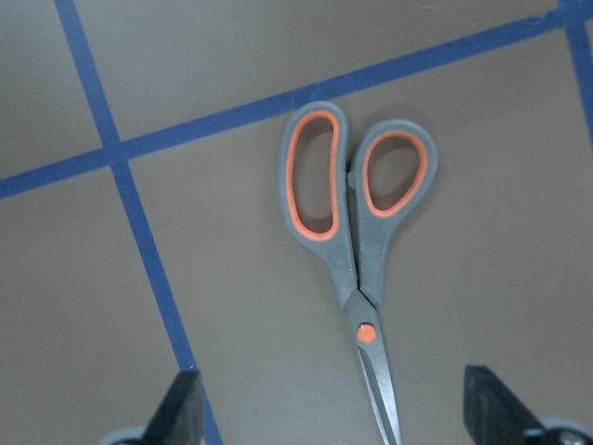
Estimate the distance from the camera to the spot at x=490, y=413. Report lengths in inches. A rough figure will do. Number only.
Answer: 5
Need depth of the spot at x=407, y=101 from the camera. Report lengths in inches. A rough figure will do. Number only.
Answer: 8
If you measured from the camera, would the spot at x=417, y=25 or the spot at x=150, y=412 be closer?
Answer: spot at x=417, y=25
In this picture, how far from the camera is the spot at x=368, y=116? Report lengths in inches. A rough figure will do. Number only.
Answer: 9
